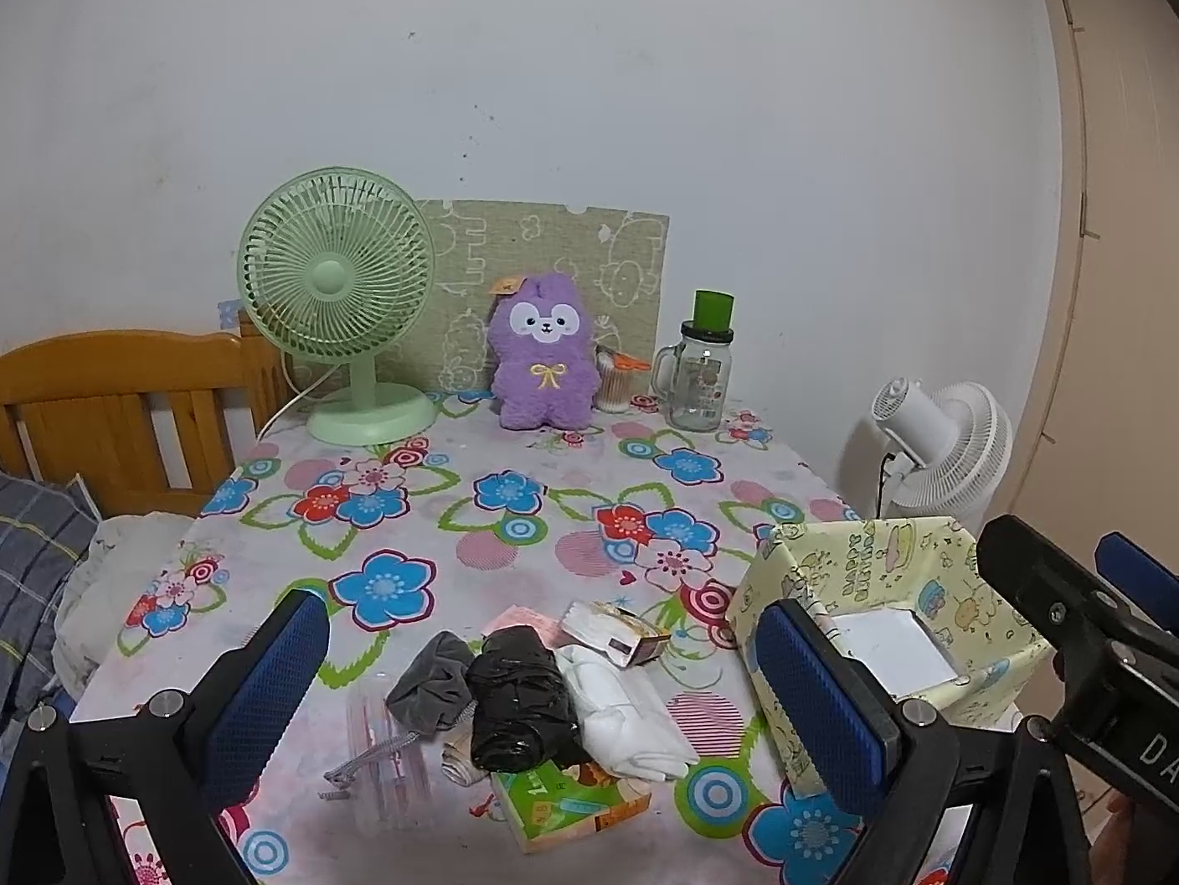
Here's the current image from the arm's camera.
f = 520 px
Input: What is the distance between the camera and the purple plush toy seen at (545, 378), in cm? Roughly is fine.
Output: Maybe 63 cm.
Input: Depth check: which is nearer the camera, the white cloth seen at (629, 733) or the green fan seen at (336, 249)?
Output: The white cloth is nearer.
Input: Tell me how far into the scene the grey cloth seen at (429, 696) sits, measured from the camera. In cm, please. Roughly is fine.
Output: Looks like 24 cm.
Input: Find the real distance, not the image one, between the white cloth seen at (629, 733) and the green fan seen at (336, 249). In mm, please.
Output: Straight line: 473 mm.
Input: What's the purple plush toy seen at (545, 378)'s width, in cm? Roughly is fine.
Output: 12 cm
